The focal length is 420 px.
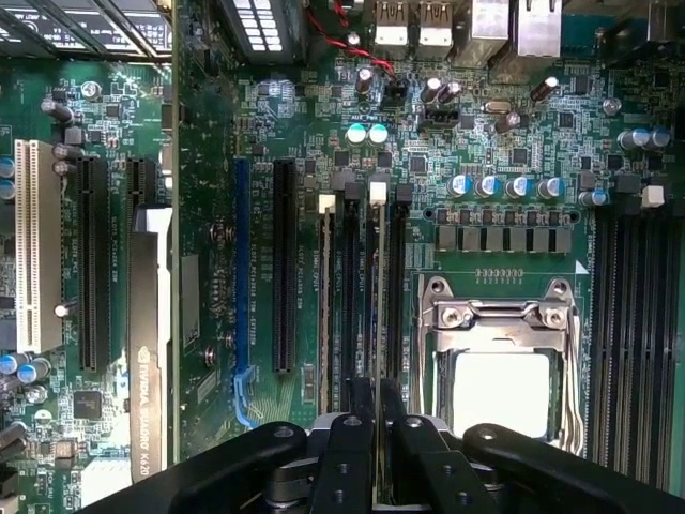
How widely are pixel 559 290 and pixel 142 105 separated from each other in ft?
0.660

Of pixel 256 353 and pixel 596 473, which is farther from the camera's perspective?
pixel 256 353

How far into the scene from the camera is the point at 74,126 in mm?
179

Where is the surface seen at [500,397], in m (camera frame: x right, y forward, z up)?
(0.069, 0.183, -0.059)

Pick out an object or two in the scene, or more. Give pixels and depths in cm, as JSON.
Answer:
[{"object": "motherboard", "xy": [214, 149], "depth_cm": 14.3}, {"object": "silver processor socket", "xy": [504, 375], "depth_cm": 18.3}]

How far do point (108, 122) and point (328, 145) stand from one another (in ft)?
0.313

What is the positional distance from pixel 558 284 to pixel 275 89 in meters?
0.152

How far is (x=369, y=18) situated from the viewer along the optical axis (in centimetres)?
16.9

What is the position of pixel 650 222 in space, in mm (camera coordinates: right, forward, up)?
(135, 183, 17)

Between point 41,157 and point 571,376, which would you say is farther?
point 571,376

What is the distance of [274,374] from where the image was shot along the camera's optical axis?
18.7 centimetres

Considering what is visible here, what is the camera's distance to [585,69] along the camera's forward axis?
0.187m

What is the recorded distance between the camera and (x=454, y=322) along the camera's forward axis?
0.599 ft

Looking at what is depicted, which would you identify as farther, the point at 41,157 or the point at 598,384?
the point at 598,384

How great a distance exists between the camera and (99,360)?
0.177 metres

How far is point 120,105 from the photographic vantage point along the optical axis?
0.591 ft

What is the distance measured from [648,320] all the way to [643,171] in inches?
2.66

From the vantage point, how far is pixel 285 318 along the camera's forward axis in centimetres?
18.4
